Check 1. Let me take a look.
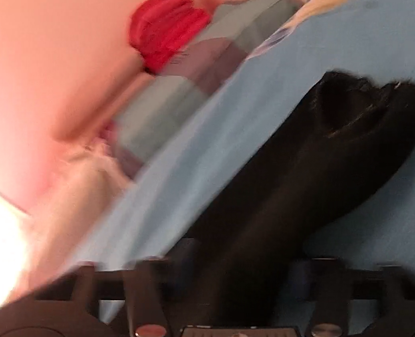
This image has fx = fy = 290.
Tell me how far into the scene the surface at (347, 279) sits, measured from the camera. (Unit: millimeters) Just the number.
75
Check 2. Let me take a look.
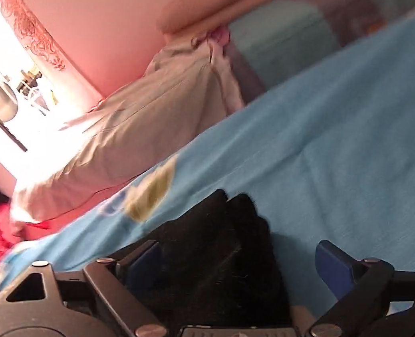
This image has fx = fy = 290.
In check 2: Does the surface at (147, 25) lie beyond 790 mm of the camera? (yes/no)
yes
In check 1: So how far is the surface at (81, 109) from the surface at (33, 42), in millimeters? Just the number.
484
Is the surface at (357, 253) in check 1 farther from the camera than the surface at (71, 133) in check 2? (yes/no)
no
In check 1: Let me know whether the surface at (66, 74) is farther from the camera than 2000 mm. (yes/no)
no
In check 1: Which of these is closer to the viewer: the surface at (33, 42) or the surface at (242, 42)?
surface at (242, 42)
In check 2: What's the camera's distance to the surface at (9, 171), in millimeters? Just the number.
1814
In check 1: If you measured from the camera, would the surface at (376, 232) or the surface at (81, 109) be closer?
surface at (376, 232)
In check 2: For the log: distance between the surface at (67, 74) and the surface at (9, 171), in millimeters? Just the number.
920
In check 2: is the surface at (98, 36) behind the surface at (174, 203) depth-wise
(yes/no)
yes
